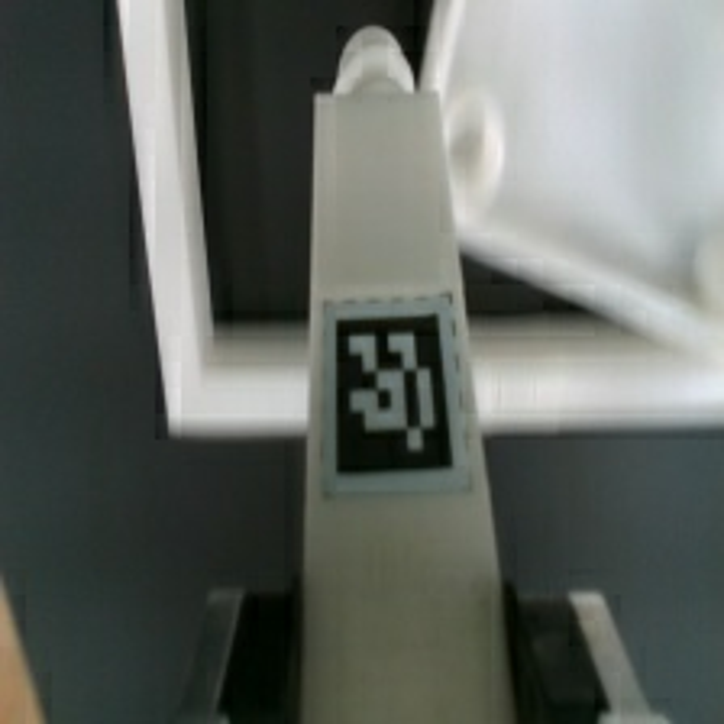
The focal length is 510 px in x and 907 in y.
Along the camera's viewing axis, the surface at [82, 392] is 32 cm out.
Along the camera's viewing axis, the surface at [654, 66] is 27 cm out.
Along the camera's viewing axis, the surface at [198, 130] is 27 cm out.
